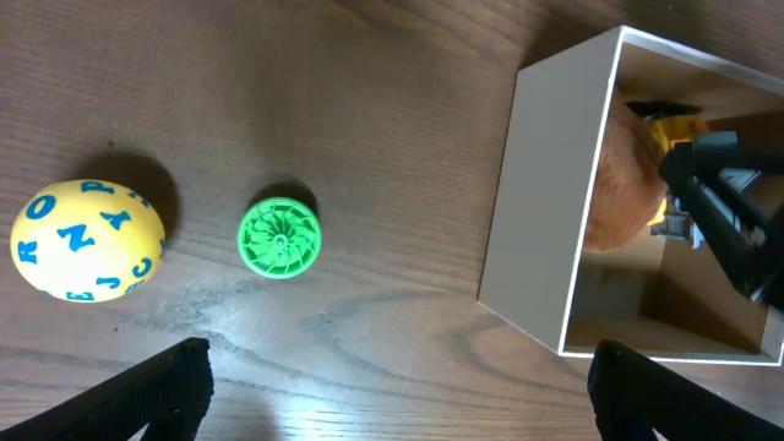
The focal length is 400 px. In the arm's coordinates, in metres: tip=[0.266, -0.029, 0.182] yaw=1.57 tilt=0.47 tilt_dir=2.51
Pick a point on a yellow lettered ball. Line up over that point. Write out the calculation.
Yellow lettered ball: at (85, 239)
Where the gripper would land: (316, 253)
Gap right in the image ≈ -0.113 m
Gap up in the image ≈ 0.017 m
Image right, in the arm's axes = (cos(yaw), sin(yaw)) = (cos(1.57), sin(1.57)) = (0.001, 1.000)
Image up, in the arm's axes = (-sin(yaw), cos(yaw)) = (-1.000, 0.001)
Move = gap right × image right + gap up × image up = -0.113 × (0.001, 1.000) + 0.017 × (-1.000, 0.001) = (-0.017, -0.113) m
Target = tip + move = (0.266, -0.029) + (-0.017, -0.113) = (0.249, -0.142) m
Length of the move = √((-0.017)² + (-0.113)²) = 0.114 m
Lined up before the move (within 0.02 m)? 0.114 ≥ 0.02, so no
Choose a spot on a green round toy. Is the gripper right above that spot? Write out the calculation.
Green round toy: at (281, 235)
Where the gripper would land: (316, 253)
Gap right in the image ≈ -0.022 m
Gap up in the image ≈ 0.012 m
Image right, in the arm's axes = (cos(yaw), sin(yaw)) = (cos(1.57), sin(1.57)) = (0.001, 1.000)
Image up, in the arm's axes = (-sin(yaw), cos(yaw)) = (-1.000, 0.001)
Move = gap right × image right + gap up × image up = -0.022 × (0.001, 1.000) + 0.012 × (-1.000, 0.001) = (-0.012, -0.022) m
Target = tip + move = (0.266, -0.029) + (-0.012, -0.022) = (0.254, -0.051) m
Length of the move = √((-0.012)² + (-0.022)²) = 0.025 m
Lined up (within 0.02 m)? 0.025 ≥ 0.02, so no
